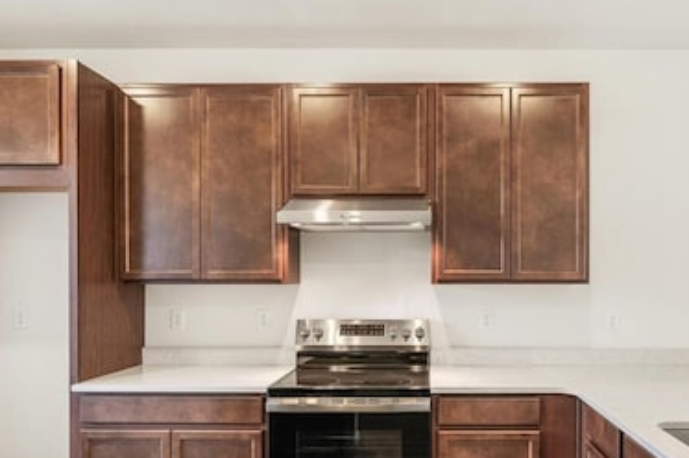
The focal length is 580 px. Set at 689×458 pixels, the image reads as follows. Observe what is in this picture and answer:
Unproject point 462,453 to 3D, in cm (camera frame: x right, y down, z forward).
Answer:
(57, 107, 265)

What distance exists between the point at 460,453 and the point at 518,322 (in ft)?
3.03

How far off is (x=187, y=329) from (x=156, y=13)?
5.56ft

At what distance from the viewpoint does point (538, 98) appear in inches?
121

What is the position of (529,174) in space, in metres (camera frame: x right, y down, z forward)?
(1.00, -0.29, 3.05)

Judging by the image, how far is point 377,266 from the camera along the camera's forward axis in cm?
340

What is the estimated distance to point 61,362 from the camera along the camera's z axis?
3600 mm

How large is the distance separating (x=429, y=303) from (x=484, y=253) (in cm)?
49

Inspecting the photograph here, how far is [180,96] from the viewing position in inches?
132

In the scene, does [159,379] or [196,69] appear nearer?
[159,379]

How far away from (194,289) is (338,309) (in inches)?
33.4

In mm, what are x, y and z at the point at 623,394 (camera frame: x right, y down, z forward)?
(1228, 727, 2368)

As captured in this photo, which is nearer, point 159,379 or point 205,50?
point 159,379

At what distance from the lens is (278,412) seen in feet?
8.95

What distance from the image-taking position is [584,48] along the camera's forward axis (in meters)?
3.32

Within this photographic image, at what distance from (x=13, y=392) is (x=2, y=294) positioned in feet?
1.86

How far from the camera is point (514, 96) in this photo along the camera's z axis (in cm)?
308

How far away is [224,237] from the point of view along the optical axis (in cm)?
326

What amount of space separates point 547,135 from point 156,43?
7.39 feet

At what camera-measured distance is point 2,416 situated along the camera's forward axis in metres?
3.58

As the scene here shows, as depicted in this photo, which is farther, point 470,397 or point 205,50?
point 205,50
